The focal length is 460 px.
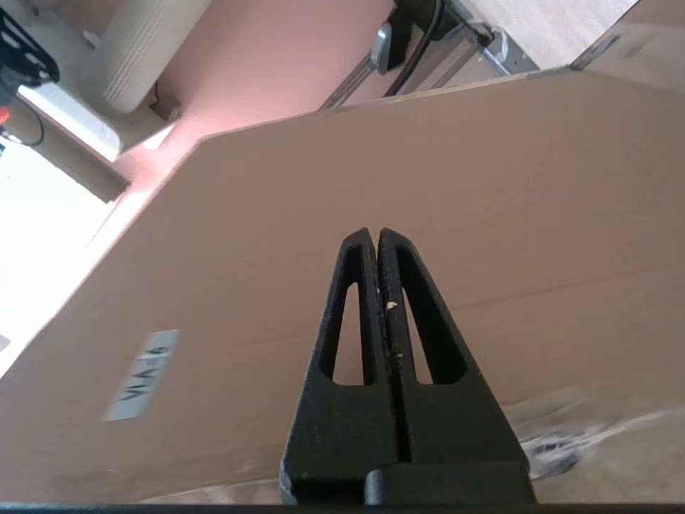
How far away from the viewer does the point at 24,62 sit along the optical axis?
2.392 ft

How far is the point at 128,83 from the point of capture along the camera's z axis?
0.998 m

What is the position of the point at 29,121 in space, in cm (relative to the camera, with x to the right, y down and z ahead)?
(-55.2, -23.9, 79.8)

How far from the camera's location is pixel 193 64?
1.292 meters

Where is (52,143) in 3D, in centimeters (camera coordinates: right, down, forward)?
(-81.3, -31.7, 126.9)

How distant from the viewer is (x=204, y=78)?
1.314 m

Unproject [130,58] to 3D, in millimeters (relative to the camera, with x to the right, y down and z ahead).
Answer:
(-451, -421, 968)

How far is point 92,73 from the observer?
3.217 feet

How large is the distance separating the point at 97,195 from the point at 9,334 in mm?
663

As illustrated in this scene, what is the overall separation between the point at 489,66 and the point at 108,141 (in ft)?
3.000

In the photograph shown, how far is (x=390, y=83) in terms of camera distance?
1.376 metres

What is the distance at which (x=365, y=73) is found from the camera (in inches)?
53.95

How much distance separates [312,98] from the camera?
139.7 centimetres

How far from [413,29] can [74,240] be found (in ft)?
3.991

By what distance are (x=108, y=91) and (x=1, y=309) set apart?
0.992m

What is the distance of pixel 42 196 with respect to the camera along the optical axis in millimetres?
1397
